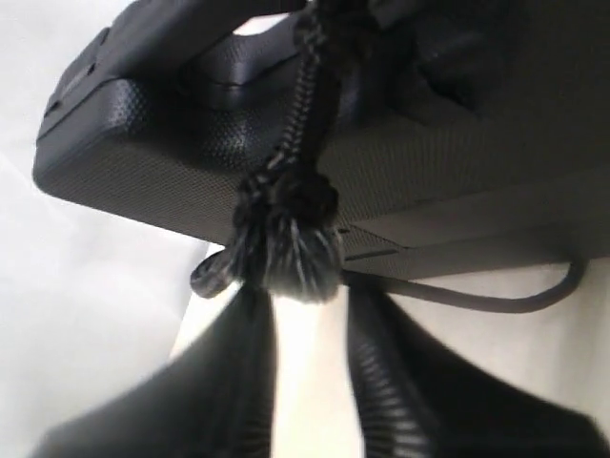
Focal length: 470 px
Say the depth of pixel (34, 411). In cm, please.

About 39.4 cm from the camera.

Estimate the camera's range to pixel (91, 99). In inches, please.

The depth is 6.8 in.

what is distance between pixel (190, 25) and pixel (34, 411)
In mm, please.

Best guess: 391 mm.

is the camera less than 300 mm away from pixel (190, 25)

Yes.

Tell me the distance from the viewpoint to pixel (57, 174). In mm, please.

Roughly 192 mm from the viewpoint.

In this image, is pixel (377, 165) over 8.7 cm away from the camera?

Yes.

